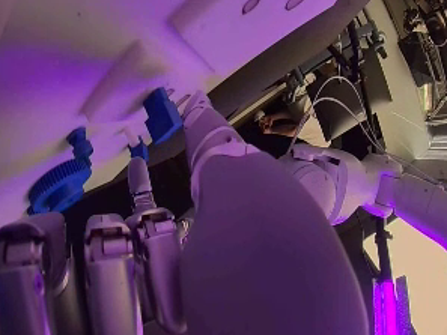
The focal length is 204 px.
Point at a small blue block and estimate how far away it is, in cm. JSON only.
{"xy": [161, 114], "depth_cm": 13.3}
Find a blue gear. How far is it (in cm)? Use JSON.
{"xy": [57, 184], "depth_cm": 14.3}
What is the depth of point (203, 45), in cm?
11.8
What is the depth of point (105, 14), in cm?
6.2
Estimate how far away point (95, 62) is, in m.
0.082
